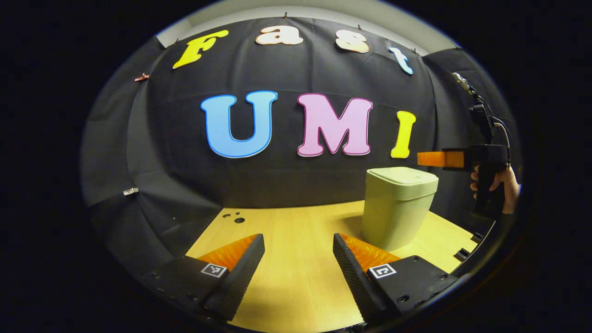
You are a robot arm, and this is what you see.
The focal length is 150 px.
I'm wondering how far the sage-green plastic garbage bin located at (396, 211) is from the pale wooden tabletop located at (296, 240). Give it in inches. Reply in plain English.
Straight-line distance, the pale wooden tabletop located at (296, 240) to the sage-green plastic garbage bin located at (396, 211): 14.5 in.
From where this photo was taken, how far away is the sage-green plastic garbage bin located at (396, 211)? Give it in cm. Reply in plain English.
Seen from the camera, the sage-green plastic garbage bin located at (396, 211) lies at a depth of 31.8 cm.
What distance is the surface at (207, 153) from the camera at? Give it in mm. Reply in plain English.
The distance from the camera to the surface at (207, 153) is 579 mm.
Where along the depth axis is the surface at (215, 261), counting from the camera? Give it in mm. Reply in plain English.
Seen from the camera, the surface at (215, 261) lies at a depth of 82 mm.
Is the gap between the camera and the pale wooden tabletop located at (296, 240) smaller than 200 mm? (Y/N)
N
